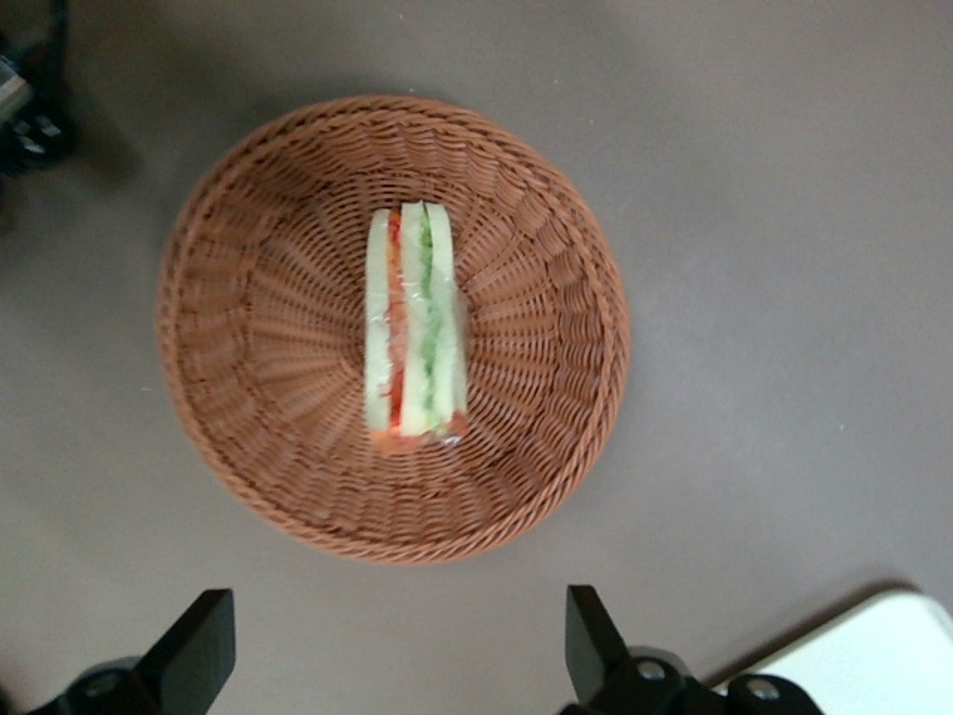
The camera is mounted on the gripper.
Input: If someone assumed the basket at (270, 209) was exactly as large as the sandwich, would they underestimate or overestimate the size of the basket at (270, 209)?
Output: Underestimate
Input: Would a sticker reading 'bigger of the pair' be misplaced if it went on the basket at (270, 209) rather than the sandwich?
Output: No
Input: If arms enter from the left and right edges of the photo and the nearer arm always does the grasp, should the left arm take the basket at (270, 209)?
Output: Yes
